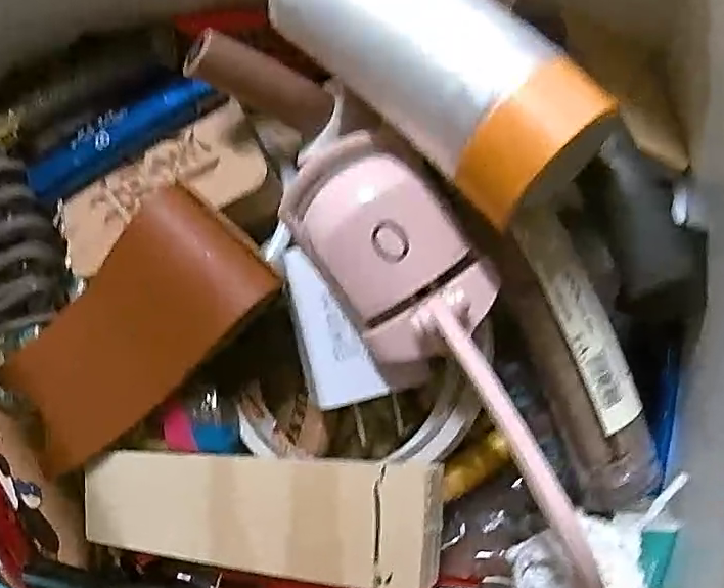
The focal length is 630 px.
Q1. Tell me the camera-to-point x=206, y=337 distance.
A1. 175 millimeters

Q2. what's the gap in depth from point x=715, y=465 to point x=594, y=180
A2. 22 millimeters

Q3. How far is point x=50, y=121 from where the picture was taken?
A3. 216 millimeters

